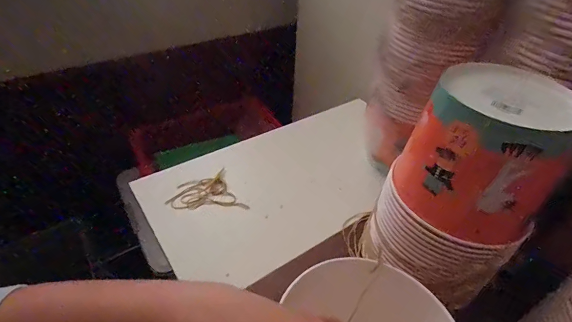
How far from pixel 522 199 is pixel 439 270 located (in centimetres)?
12.1

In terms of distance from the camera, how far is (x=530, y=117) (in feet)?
0.997

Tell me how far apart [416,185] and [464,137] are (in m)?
0.078

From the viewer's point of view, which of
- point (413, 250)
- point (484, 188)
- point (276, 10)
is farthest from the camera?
point (276, 10)

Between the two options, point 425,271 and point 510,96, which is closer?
point 510,96

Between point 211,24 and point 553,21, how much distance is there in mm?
774

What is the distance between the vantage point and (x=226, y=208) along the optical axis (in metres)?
0.566

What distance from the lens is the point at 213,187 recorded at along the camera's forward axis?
58.8 cm

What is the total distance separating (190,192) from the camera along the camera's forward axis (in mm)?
579

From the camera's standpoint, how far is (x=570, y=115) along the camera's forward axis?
298 mm

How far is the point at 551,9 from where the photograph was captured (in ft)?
1.206

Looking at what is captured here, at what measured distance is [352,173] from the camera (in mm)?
626

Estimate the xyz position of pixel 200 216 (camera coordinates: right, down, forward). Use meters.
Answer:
(-0.141, 0.092, 0.552)

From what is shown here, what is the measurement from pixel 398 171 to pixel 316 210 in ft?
0.709

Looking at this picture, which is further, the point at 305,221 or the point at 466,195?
the point at 305,221

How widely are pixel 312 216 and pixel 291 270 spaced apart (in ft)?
0.365

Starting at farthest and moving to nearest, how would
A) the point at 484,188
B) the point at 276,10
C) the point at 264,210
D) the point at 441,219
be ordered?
the point at 276,10
the point at 264,210
the point at 441,219
the point at 484,188

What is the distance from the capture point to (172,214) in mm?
554

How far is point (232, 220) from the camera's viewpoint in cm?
55.7

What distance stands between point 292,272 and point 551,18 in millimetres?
451

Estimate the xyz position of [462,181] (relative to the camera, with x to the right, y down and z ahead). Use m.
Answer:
(0.171, 0.020, 0.324)

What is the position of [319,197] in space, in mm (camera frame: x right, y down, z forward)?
(60, 65, 602)

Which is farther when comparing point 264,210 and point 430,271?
point 264,210
